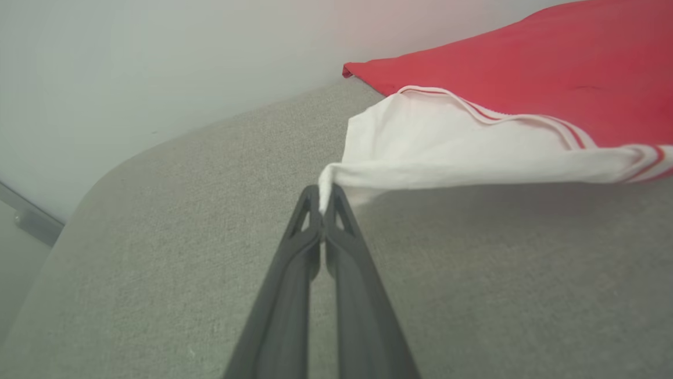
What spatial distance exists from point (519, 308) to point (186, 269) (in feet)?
0.663

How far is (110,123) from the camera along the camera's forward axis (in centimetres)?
46.3

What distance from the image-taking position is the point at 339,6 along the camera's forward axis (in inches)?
15.76

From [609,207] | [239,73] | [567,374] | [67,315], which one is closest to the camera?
[567,374]

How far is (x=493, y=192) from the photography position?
0.575 feet

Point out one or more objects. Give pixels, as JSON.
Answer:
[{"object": "garment", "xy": [544, 60]}]

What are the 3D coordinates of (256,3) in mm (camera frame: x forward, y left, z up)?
(378, 114, 262)

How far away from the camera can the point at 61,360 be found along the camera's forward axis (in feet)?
0.594

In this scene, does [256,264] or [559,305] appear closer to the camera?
[559,305]

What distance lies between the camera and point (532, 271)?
0.144 m

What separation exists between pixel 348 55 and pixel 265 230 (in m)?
0.362

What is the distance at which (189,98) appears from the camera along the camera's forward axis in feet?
1.499

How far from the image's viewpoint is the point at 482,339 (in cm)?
13.2

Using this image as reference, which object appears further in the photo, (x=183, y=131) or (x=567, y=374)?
(x=183, y=131)

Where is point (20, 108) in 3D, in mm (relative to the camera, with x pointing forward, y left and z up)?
(412, 509, 129)

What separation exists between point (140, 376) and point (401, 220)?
178mm

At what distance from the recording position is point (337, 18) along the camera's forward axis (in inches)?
16.17

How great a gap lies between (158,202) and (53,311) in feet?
0.369
